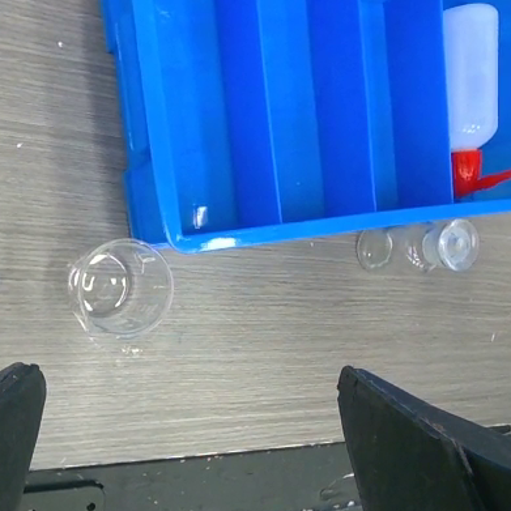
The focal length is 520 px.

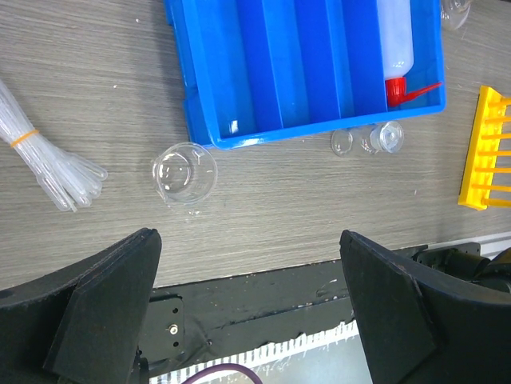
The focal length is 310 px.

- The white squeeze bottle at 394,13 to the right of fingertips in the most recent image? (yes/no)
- yes
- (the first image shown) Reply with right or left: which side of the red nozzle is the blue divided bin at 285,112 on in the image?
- left
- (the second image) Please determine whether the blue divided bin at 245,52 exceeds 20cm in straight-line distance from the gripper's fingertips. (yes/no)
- yes
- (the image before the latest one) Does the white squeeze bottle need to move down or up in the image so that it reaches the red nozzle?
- down
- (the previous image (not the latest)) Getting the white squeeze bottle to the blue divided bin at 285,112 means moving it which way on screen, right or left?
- left
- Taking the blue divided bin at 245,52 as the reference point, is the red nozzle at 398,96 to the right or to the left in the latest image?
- right
